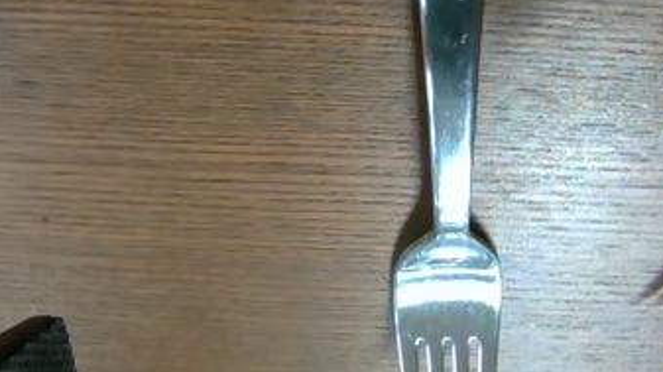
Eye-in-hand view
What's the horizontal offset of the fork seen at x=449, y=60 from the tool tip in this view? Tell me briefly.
About 1.5 cm right, I think.
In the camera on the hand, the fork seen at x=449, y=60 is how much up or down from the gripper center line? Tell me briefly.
3.0 cm up relative to the gripper axis.
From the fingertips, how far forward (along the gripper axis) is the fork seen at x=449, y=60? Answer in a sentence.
The fork seen at x=449, y=60 is 4.4 cm ahead.
